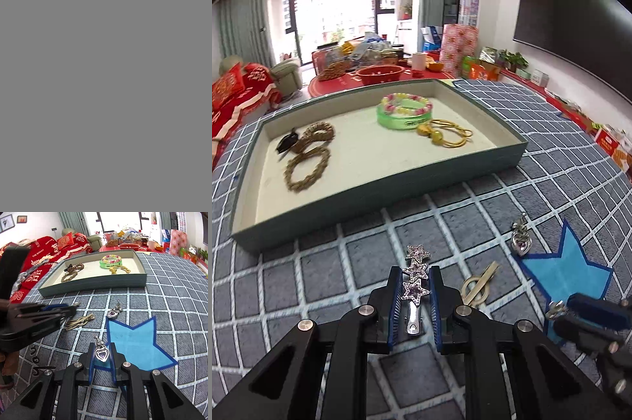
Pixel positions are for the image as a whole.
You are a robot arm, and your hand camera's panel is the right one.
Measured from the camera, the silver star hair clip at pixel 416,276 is 12 cm away.
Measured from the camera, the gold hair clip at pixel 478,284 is 12 cm away.
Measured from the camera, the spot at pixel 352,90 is 25 cm away.
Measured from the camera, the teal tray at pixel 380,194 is 15 cm away.
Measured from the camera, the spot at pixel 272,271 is 12 cm away.
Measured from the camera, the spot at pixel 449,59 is 192 cm away.
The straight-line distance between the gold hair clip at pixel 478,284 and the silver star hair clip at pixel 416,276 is 4 cm.
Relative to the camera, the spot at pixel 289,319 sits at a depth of 10 cm.
